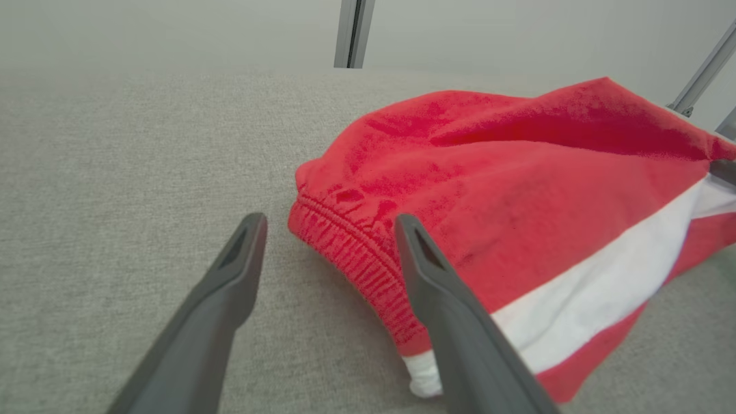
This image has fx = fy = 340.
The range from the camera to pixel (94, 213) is 6.3 inches.
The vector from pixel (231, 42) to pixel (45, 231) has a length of 21.5 inches.
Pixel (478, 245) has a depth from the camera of 5.4 inches.
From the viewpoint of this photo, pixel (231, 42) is 23.0 inches away.
